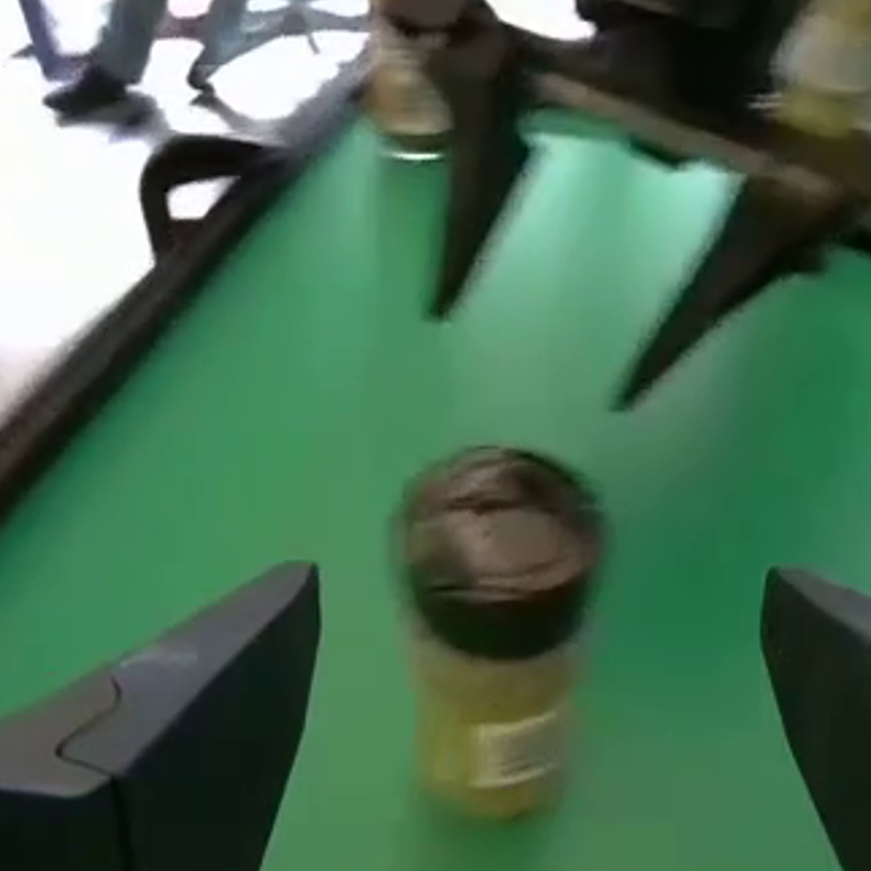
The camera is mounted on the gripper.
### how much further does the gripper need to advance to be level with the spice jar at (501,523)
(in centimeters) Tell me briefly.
The spice jar at (501,523): 6.5 centimeters.

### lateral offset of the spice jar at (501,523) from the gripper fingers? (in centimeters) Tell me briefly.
My estimate is 0.3 centimeters left.

